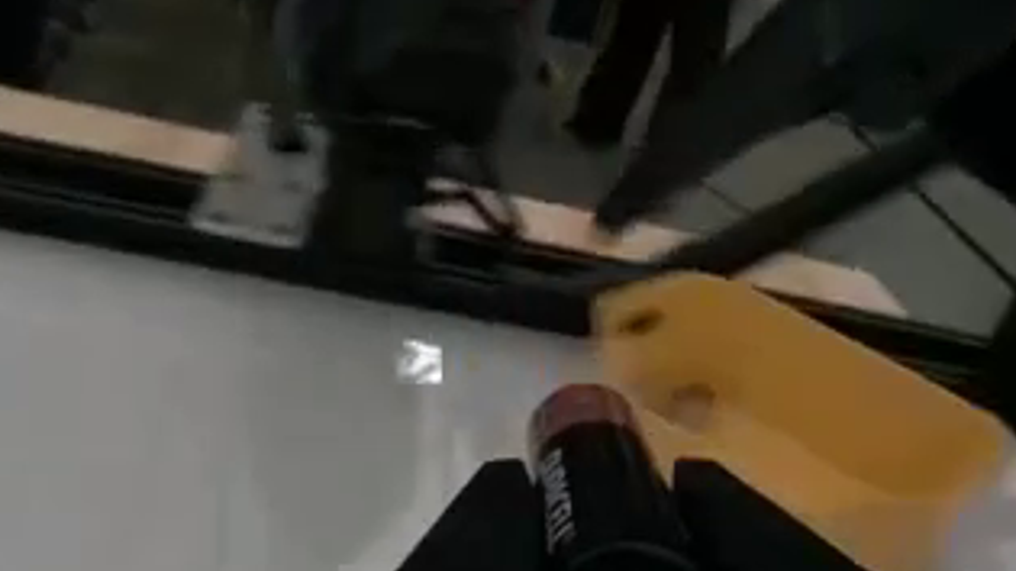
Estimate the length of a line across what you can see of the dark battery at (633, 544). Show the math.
Physical span ≈ 1.2 cm
Opposite edges: (542, 549), (690, 542)
Span in pixels = √((690 − 542)² + (549 − 542)²) = 148 px
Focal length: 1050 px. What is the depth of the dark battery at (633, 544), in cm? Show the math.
Depth = focal length × physical span ÷ span in pixels = 1050 × 1.2 ÷ 148 = 8.5 cm
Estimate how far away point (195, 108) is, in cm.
268.4
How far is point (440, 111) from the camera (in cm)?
48.9
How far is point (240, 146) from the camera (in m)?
0.587
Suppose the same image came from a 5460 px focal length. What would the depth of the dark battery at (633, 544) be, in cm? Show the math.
Depth = focal length × physical span ÷ span in pixels = 5460 × 1.2 ÷ 148 = 44.3 cm
